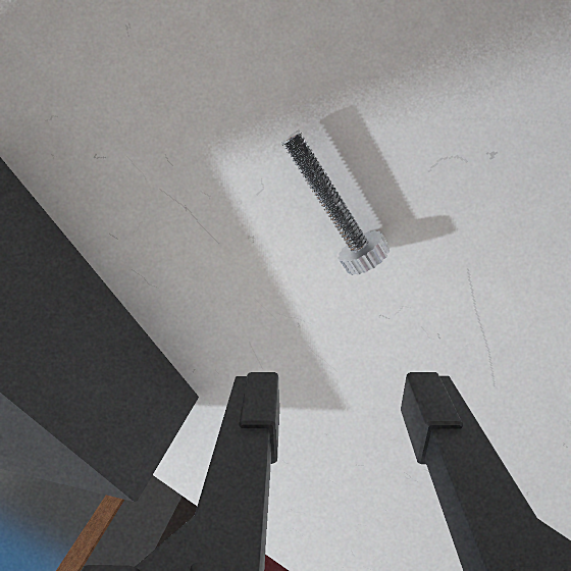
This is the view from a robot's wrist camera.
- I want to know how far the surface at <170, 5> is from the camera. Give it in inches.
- 3.6 inches.
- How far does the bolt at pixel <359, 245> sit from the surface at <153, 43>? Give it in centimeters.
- 7.7 centimeters.
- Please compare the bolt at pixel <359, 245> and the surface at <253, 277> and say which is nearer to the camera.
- The bolt at pixel <359, 245>.
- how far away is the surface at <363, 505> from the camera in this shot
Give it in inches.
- 9.3 inches.
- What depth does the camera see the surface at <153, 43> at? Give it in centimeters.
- 9.9 centimeters.
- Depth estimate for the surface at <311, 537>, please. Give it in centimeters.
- 30.8 centimeters.
